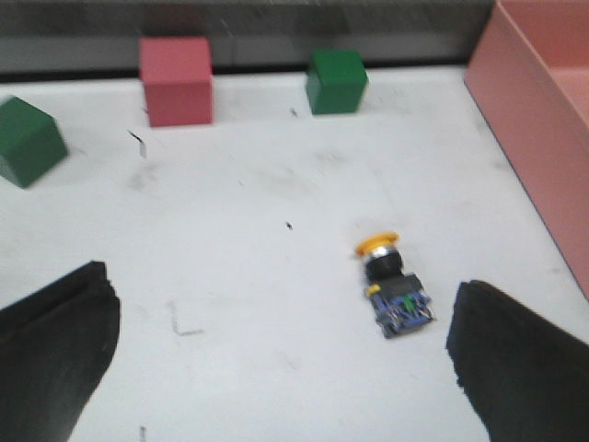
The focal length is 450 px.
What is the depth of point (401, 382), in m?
0.328
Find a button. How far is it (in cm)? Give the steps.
Location: (395, 286)
Edge pixels: (372, 235), (411, 330)
Span in the image = sqrt((411 - 372)^2 + (330 - 235)^2) = 103 px
Real span ≈ 7.6 cm
Depth = focal length * real span / span in the image = 450 * 7.6 / 103 = 33.2 cm
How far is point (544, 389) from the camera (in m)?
0.072
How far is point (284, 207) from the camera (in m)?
0.398
